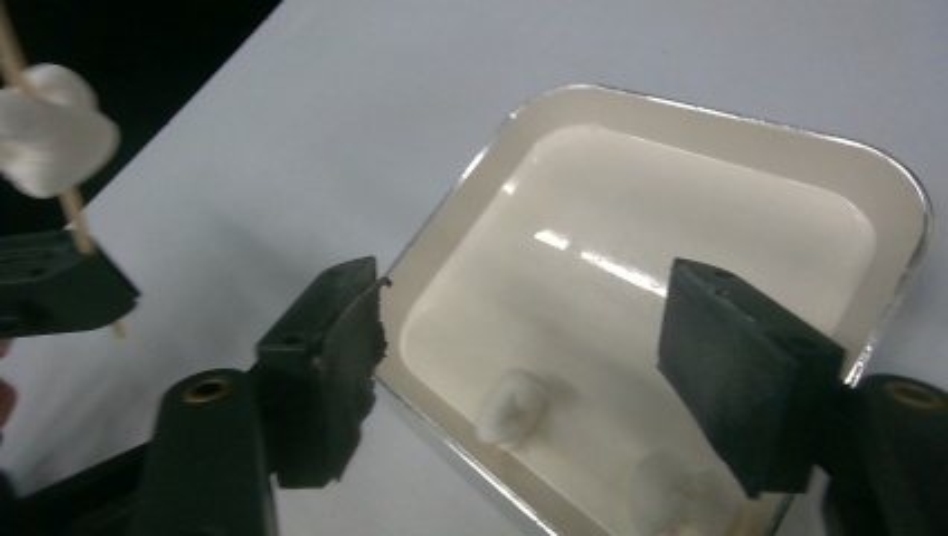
### How long is the white marshmallow at (515, 403), as best you can tell?
2.5 cm

### How distant is the white marshmallow at (515, 403) from the white tray at (622, 182)?
A. 10.1 cm
B. 5.0 cm
C. 1.2 cm
D. 2.5 cm
A

